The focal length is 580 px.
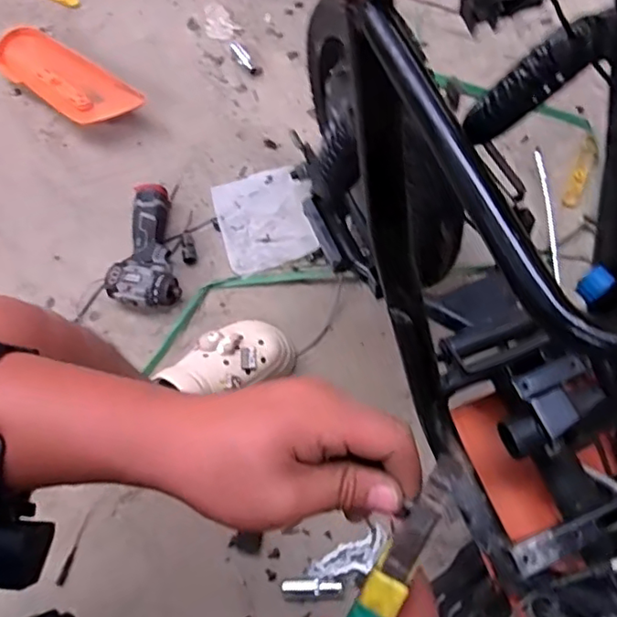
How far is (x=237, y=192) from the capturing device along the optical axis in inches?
40.72

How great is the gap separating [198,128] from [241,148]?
0.098 metres

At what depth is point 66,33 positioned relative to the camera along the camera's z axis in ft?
3.901

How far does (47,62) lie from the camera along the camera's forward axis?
1130 mm

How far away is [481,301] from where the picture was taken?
624 mm

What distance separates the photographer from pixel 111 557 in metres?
0.854

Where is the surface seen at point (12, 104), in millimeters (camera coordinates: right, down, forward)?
(-575, -398, 1138)

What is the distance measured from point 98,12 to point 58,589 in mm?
1104

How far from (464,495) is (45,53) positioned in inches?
43.29

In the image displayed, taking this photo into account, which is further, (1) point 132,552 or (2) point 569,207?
(2) point 569,207

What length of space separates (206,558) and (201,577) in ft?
0.078

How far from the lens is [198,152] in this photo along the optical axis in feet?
3.542

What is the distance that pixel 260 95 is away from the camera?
111.9 cm

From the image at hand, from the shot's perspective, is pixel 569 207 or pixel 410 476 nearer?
pixel 410 476

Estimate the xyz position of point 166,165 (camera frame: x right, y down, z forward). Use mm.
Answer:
(-258, -261, 1064)

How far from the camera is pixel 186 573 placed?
2.749ft

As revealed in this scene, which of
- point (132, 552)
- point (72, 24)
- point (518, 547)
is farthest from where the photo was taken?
point (72, 24)

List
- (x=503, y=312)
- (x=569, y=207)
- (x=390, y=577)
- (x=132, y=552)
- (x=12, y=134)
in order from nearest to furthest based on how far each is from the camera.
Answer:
(x=390, y=577)
(x=503, y=312)
(x=132, y=552)
(x=569, y=207)
(x=12, y=134)

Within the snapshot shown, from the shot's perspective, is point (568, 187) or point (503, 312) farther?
point (568, 187)

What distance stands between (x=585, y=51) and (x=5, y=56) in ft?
3.592

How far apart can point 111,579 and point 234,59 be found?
3.073ft

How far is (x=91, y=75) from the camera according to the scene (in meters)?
1.109

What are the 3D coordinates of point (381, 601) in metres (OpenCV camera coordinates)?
(0.035, 0.138, 0.280)
